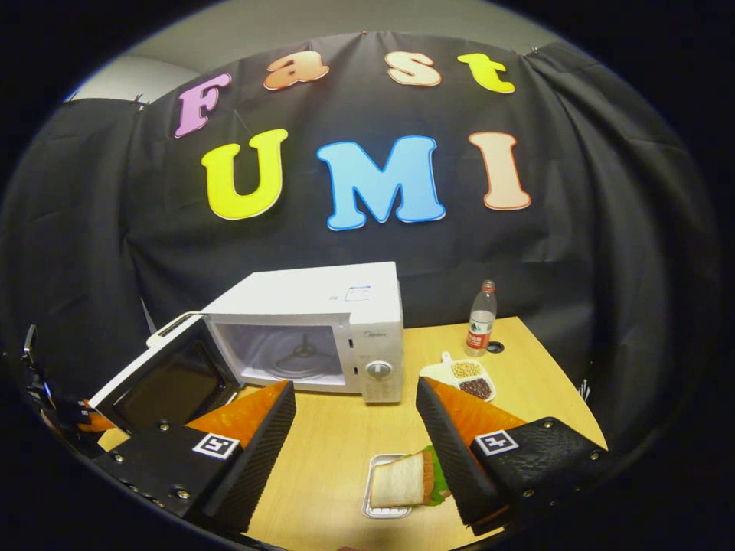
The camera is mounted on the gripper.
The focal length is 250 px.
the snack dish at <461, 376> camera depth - 19.4 inches
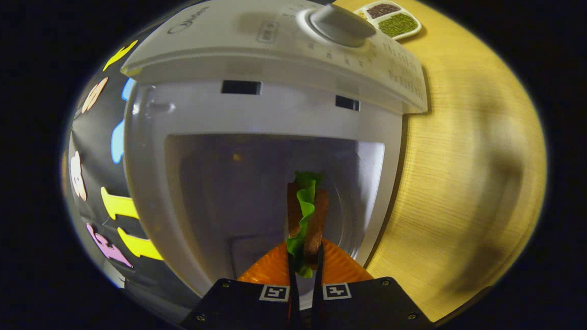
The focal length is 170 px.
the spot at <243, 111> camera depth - 3.2 inches
